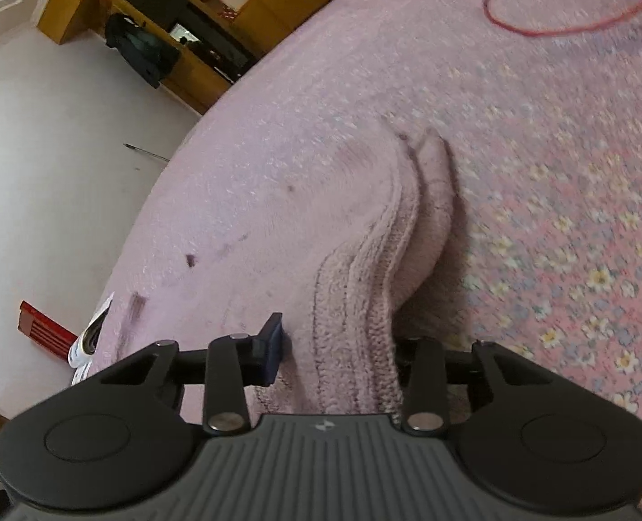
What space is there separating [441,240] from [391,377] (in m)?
0.08

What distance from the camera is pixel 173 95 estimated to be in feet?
10.05

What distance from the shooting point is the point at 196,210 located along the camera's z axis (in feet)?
1.83

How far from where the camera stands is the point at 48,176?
1.74 m

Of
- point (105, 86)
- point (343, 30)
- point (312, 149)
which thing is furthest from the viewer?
point (105, 86)

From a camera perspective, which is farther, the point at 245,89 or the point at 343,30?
the point at 245,89

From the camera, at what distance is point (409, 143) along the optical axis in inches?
8.84

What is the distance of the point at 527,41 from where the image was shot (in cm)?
19.2

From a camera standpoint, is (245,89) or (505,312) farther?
(245,89)

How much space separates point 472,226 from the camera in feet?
0.54

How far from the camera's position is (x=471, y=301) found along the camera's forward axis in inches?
5.69

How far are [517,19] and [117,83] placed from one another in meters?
3.48

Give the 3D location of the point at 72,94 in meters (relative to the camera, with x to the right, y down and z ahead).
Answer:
(-2.171, -1.391, 2.037)

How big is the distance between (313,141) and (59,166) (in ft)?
8.09

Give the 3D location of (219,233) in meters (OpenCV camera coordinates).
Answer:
(-0.129, -0.034, 0.411)

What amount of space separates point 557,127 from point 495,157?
0.147 ft

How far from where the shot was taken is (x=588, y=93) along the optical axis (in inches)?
5.35

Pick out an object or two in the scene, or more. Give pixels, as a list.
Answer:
- red cable (548,34)
